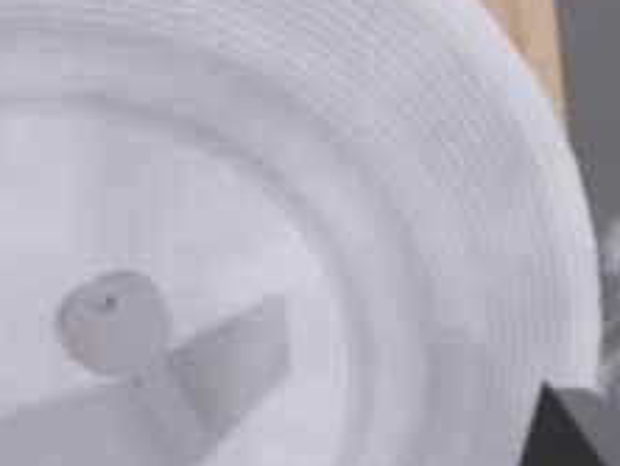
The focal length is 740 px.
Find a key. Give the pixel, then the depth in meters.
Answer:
(132, 347), 0.139 meters

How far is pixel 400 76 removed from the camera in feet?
0.430

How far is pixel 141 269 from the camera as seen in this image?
5.40 inches

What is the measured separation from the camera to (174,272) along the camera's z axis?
14.0cm

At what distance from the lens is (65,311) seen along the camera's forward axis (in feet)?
0.432
